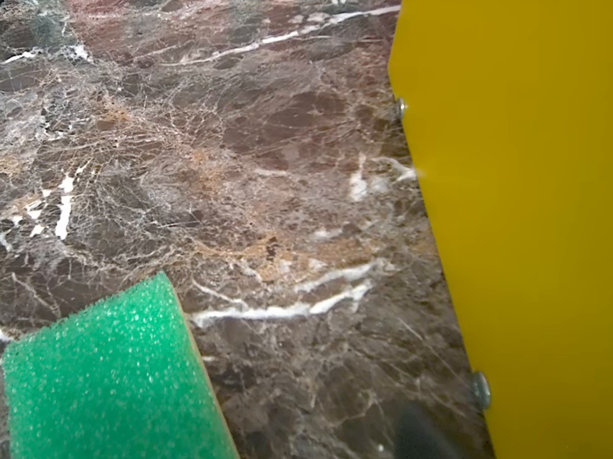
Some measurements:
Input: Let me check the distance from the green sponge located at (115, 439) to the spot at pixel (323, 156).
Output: about 15.3 cm
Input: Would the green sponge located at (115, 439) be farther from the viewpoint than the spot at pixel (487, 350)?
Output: no
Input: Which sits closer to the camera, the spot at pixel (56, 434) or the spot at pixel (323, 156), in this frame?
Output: the spot at pixel (56, 434)
